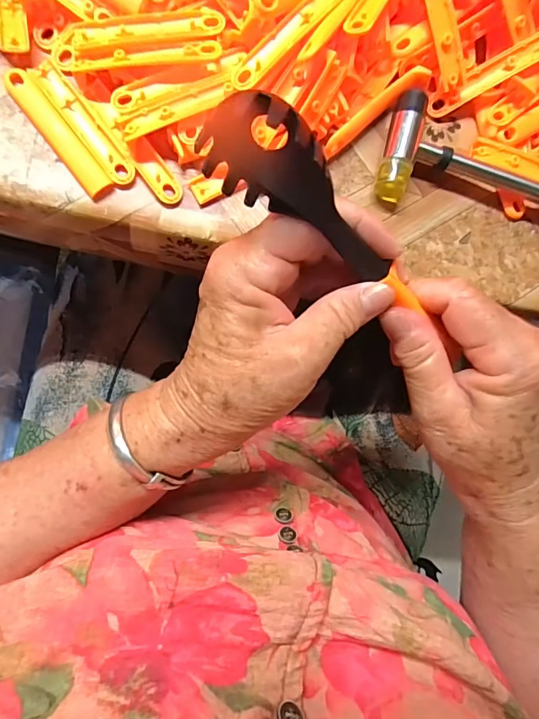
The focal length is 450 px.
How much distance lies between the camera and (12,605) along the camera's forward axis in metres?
0.180

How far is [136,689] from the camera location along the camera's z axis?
0.548ft

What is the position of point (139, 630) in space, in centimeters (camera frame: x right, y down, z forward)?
(-5.2, 10.9, 18.1)

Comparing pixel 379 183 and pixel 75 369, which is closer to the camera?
pixel 379 183

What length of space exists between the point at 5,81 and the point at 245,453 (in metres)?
0.280

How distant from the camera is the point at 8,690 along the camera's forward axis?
160mm

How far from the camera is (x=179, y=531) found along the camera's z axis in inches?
9.43

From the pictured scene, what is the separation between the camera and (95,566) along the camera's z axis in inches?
7.37

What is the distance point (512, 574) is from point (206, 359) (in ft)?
0.645

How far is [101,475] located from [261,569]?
8.4 centimetres

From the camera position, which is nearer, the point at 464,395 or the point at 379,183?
the point at 464,395

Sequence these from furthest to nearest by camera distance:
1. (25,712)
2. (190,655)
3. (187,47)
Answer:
(187,47) → (190,655) → (25,712)

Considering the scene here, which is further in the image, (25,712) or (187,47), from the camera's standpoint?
(187,47)

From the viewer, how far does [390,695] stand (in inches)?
7.40

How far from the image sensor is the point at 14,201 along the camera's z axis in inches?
9.31

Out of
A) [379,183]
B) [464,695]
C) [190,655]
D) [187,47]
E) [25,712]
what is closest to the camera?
[25,712]

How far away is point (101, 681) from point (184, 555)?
51mm

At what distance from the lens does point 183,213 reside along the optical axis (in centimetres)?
25.0

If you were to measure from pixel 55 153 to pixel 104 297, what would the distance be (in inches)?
6.24

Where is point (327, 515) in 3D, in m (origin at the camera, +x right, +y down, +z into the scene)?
(0.038, 0.104, 0.299)

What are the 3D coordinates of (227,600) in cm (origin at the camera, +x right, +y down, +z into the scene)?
(-1.7, 10.1, 18.8)

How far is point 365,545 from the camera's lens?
29.5 centimetres

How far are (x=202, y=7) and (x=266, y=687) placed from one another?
32.5 cm
